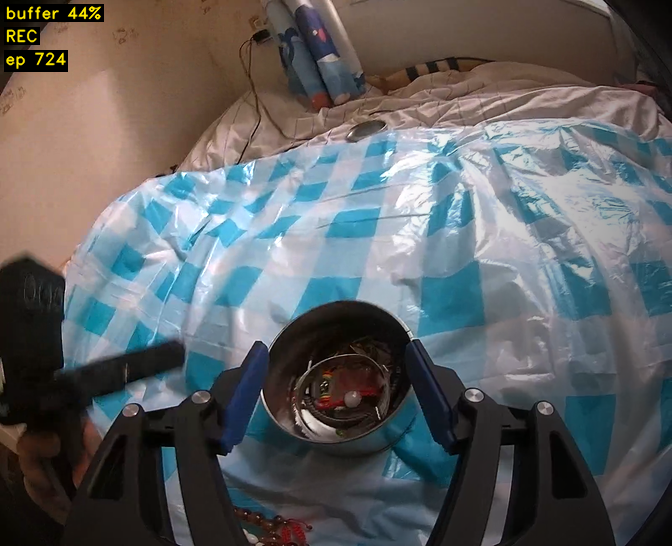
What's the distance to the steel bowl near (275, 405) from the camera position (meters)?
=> 0.143 metres
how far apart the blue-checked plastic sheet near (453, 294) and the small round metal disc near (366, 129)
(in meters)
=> 0.509 metres
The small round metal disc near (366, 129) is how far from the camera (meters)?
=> 0.537 metres
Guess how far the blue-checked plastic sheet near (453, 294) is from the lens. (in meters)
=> 0.189 metres
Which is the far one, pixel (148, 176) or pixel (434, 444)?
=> pixel (148, 176)
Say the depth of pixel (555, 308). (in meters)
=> 0.128 metres
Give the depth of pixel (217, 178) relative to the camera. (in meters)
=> 0.512 metres
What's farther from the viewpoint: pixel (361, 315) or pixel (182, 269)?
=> pixel (182, 269)
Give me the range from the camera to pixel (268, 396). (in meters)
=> 0.145 metres
